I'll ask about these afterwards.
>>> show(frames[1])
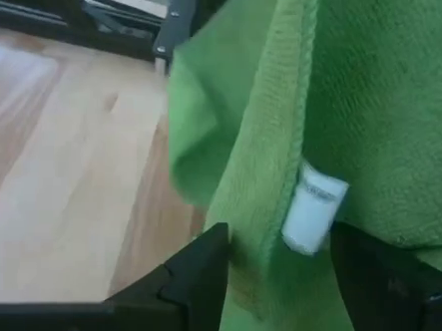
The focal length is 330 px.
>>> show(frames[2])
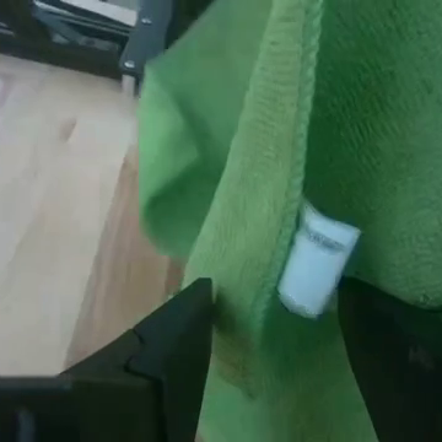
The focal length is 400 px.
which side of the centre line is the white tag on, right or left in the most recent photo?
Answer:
right
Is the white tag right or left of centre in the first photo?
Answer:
right
